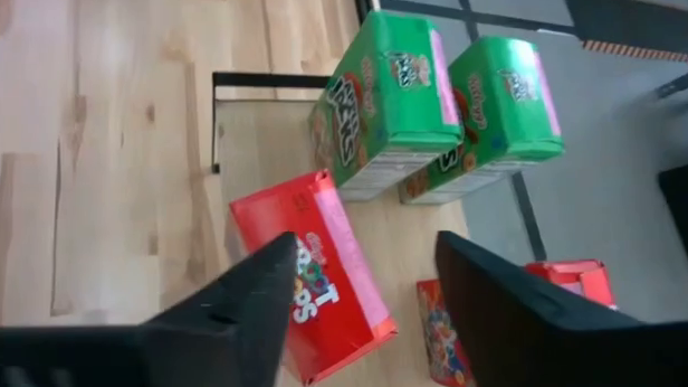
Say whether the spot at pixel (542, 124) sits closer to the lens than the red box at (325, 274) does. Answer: no
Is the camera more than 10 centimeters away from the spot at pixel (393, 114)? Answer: yes
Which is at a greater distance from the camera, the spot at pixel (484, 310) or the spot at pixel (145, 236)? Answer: the spot at pixel (145, 236)
